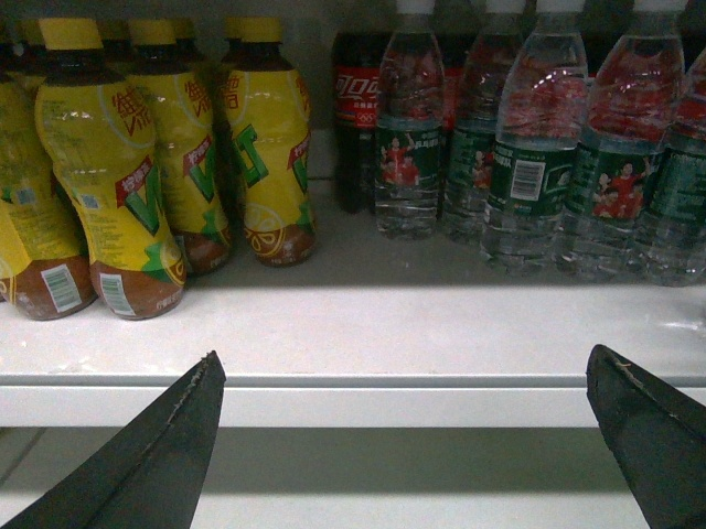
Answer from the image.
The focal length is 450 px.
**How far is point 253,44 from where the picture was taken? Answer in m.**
About 0.333 meters

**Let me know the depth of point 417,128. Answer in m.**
About 0.402 meters

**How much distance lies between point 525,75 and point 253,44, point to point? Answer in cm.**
About 20.5 centimeters

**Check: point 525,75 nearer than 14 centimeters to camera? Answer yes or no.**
No

